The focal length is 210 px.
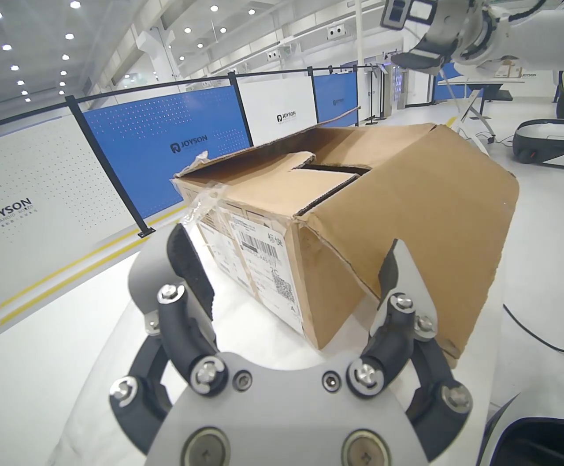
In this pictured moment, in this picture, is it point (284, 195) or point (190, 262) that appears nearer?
point (190, 262)

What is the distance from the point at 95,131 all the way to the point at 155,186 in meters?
0.587

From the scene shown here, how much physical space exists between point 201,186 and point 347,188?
0.155 m

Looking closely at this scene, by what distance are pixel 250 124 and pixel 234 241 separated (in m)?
2.774

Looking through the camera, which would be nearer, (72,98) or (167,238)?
(167,238)

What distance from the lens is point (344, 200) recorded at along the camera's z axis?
147 mm

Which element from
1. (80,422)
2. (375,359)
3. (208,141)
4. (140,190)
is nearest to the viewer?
(375,359)

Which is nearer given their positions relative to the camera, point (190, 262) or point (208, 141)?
point (190, 262)

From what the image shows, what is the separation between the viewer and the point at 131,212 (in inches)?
72.94

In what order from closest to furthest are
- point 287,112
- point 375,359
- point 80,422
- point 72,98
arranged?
point 375,359 < point 80,422 < point 72,98 < point 287,112

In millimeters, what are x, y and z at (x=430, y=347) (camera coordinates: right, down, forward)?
(52, 41, 73)

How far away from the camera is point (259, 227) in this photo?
0.560ft

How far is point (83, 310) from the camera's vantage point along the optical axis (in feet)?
1.110

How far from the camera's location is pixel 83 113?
4.771 ft

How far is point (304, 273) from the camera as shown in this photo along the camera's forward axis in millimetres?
160

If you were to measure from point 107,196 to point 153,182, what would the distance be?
39.1cm

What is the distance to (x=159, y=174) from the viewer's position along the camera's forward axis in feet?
6.421

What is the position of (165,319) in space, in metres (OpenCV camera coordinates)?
(-0.042, 0.030, 0.072)

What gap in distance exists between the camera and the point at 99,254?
69.19 inches

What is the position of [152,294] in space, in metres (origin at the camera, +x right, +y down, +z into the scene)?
(-0.054, 0.024, 0.083)

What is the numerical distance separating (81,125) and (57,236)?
0.865 metres

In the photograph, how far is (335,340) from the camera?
8.85 inches

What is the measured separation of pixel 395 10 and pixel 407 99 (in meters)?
6.017
